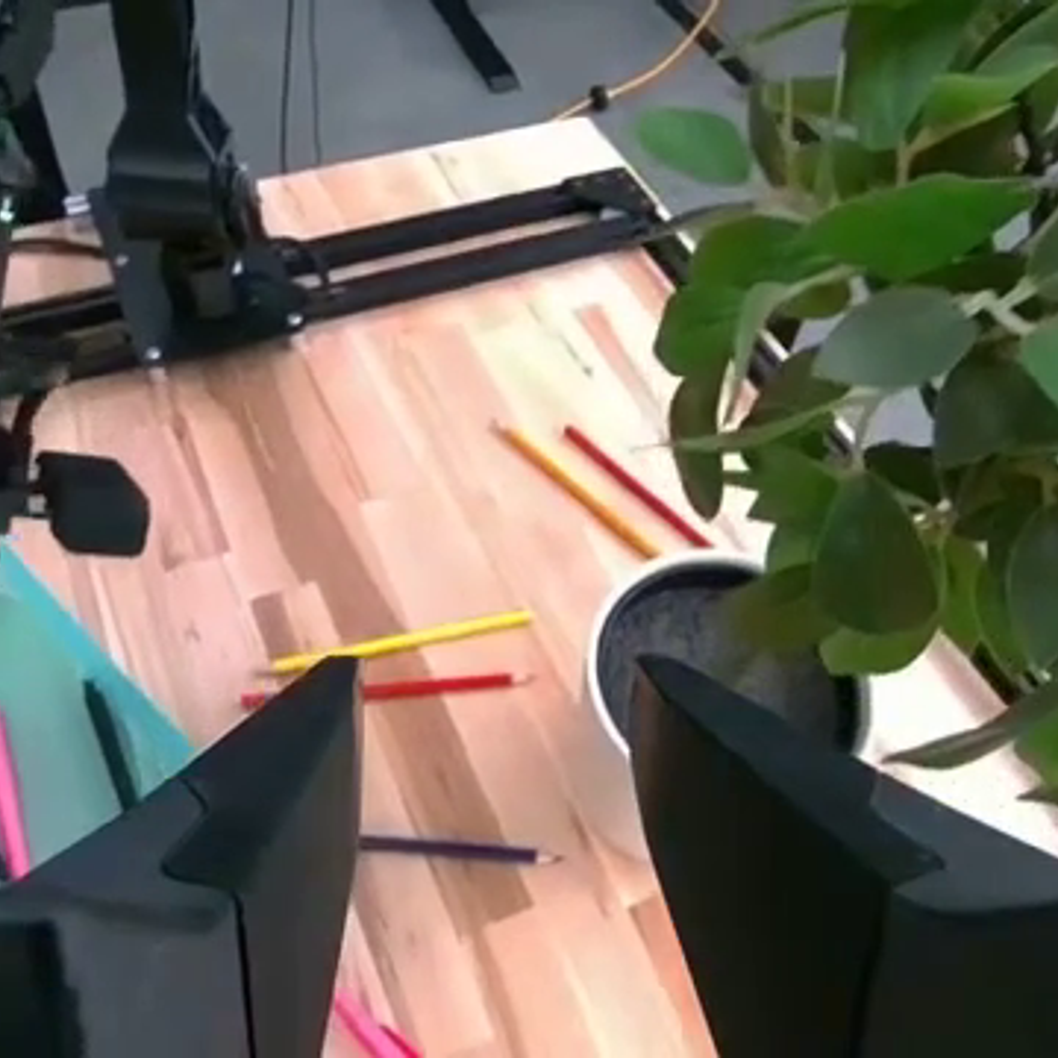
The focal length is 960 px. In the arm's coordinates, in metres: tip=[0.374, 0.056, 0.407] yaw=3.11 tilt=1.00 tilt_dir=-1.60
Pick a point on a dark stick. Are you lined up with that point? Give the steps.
Dark stick: pixel (512, 856)
Where the gripper would land, going straight down: below the image
Offset right in the image ≈ 0.042 m
Offset up in the image ≈ 0.114 m
Image right, in the arm's axes = (cos(yaw), sin(yaw)) = (cos(3.11), sin(3.11)) = (-1.000, 0.032)
Image up, in the arm's axes = (-sin(yaw), cos(yaw)) = (-0.032, -1.000)
Move = offset right × image right + offset up × image up = 0.042 × (-1.000, 0.032) + 0.114 × (-0.032, -1.000) = (-0.046, -0.113) m
Goal = tip + move = (0.374, 0.056) + (-0.046, -0.113) = (0.328, -0.057) m
Length of the move = √((-0.046)² + (-0.113)²) = 0.122 m
Lined up (within 0.02 m)? 0.122 ≥ 0.02, so no
